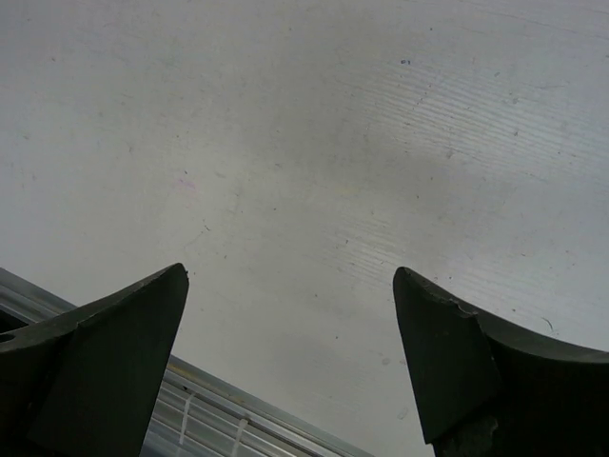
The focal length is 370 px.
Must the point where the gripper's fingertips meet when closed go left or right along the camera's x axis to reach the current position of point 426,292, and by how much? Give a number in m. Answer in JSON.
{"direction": "right", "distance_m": 0.044}

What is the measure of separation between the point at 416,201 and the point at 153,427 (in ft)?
1.330

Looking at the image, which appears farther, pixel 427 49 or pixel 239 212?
pixel 239 212

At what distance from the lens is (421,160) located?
29.0 centimetres

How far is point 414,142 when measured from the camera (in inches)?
11.37

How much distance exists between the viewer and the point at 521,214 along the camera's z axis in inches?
10.86

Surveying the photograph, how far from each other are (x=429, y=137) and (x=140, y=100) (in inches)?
10.62

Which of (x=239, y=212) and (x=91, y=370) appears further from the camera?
(x=239, y=212)

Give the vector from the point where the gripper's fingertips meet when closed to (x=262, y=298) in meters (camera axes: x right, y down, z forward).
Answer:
(-0.035, 0.045, 0.209)

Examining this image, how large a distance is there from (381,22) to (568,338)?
280 mm

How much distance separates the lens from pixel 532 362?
0.063m

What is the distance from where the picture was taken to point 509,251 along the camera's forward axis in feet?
0.930

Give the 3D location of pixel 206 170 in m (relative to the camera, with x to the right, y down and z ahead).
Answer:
(-0.093, -0.059, 0.349)

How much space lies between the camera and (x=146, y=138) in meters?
0.363

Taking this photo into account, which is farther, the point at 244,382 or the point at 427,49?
the point at 244,382

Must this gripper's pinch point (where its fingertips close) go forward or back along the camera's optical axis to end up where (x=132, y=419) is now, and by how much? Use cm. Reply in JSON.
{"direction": "back", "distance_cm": 4.4}

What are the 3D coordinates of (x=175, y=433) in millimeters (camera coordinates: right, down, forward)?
(-153, 236, 437)

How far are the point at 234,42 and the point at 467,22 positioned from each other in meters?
0.185

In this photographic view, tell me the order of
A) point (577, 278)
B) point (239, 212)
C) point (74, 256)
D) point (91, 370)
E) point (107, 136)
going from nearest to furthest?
point (91, 370) → point (577, 278) → point (239, 212) → point (107, 136) → point (74, 256)

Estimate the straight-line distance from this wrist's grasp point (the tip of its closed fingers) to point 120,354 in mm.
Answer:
69

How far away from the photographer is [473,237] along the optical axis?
0.290m

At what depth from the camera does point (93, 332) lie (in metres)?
0.085

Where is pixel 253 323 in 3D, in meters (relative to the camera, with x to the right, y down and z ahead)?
(-0.050, 0.088, 0.367)

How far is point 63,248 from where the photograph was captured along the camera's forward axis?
1.399 ft

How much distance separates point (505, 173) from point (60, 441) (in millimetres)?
294

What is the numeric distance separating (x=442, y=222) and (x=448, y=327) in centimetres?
21.3

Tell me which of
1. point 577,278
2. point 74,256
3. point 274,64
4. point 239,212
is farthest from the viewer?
point 74,256
